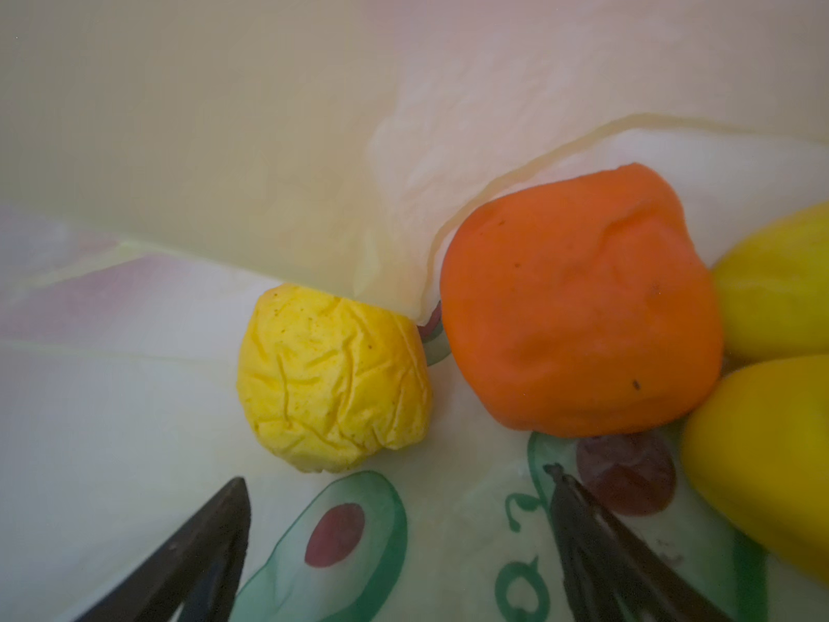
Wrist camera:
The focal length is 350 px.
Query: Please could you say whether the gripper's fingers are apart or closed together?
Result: Apart, with a gap between them
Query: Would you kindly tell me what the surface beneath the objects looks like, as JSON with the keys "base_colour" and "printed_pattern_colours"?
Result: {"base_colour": "whitish", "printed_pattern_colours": ["green", "reddish brown"]}
Query: In this image, is the crumpled yellow fruit at column 332, row 377 less than 90 millimetres from the tips of the fingers? (Y/N)
Result: Y
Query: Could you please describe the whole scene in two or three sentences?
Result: Two dark gripper fingers reach in from the bottom edge towards several rounded, fruit-like objects. One object is orange, and the others, including two partly cut off at the right edge, are yellow. A pale, translucent sheet hangs across the upper part of the view.
